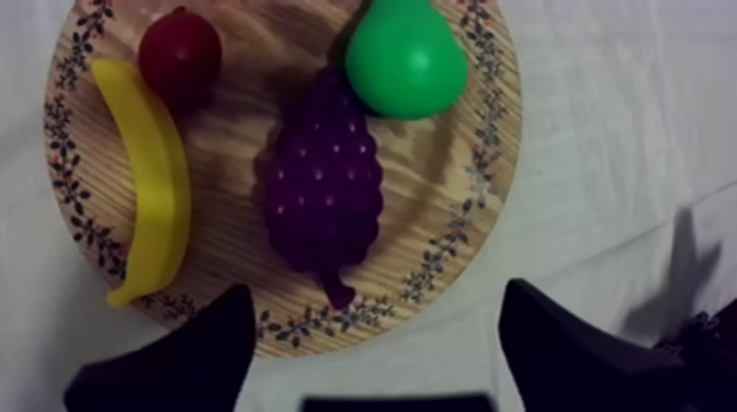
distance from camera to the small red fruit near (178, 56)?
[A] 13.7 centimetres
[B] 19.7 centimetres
B
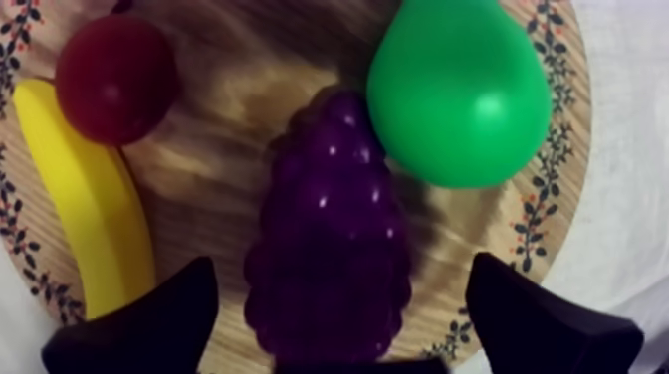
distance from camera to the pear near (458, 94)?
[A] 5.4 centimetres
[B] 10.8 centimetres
B
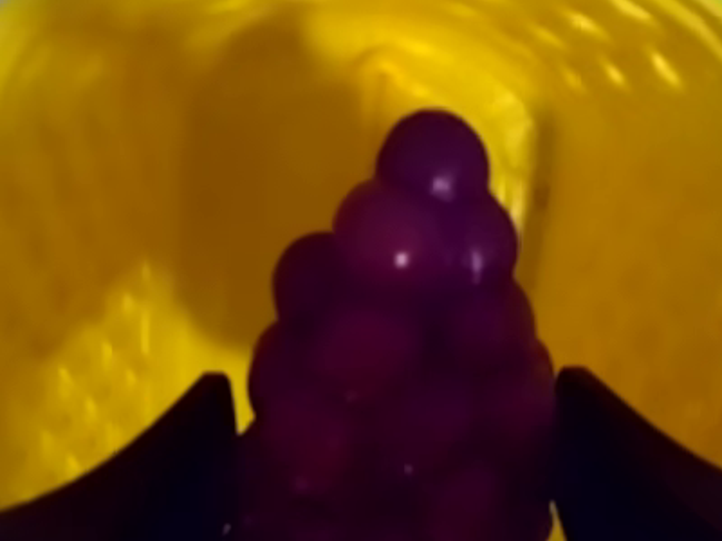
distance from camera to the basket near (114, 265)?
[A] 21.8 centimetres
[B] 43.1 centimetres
A
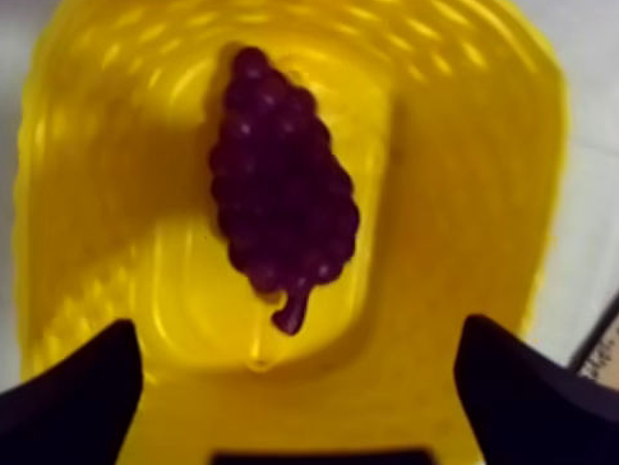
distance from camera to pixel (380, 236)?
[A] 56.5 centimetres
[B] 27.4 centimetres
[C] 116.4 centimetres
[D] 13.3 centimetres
B
